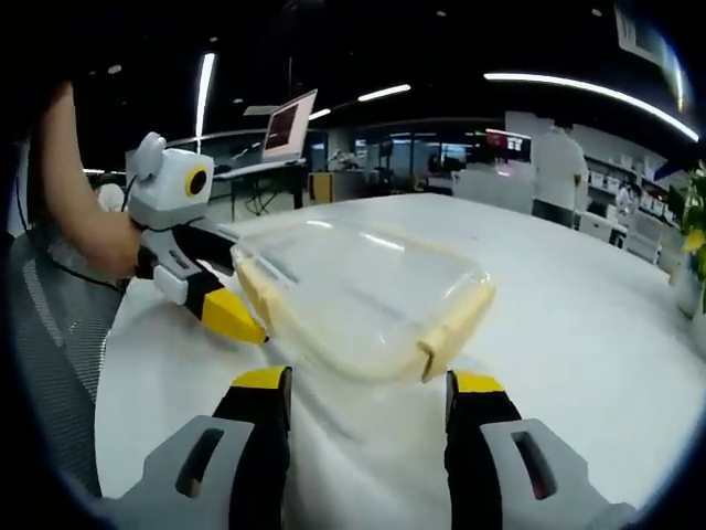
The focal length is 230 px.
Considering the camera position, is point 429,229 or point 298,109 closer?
point 429,229

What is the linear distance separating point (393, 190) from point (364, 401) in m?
5.21

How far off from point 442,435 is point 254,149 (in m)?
5.71

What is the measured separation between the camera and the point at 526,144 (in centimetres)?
212.7

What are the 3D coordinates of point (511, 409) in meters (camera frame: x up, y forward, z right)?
(-0.054, 0.065, 0.058)

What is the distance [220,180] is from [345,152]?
5.28m

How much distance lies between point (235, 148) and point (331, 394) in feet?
20.02

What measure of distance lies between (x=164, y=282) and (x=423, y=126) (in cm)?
552.6

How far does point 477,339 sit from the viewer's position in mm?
170

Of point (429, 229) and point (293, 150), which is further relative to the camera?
point (293, 150)

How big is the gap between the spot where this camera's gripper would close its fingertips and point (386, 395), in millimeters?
23

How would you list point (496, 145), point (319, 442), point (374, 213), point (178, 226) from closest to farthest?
point (319, 442) < point (178, 226) < point (374, 213) < point (496, 145)

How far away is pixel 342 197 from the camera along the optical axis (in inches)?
196.78

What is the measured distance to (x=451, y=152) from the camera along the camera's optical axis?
167.59 inches

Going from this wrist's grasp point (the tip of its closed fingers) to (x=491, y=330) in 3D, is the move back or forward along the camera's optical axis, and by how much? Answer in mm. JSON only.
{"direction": "forward", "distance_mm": 51}

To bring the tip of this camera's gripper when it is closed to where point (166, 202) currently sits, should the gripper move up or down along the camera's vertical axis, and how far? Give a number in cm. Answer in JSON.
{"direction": "up", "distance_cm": 10.8}

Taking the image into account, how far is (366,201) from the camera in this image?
799 mm

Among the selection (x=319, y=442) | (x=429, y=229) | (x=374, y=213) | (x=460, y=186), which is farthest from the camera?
(x=460, y=186)

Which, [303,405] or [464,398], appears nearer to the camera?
[464,398]

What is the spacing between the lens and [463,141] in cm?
411.9

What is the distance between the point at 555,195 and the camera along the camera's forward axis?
1.56 meters

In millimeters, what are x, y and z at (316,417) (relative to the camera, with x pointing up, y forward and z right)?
(-86, 114, -26)

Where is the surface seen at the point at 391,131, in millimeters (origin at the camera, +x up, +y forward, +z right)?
(3136, 4685, 670)

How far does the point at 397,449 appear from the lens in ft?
0.31

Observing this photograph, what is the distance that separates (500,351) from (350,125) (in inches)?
234.76

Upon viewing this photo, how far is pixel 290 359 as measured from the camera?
15.5 centimetres

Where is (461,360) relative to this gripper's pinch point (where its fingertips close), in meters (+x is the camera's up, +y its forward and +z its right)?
(-0.012, 0.024, 0.062)
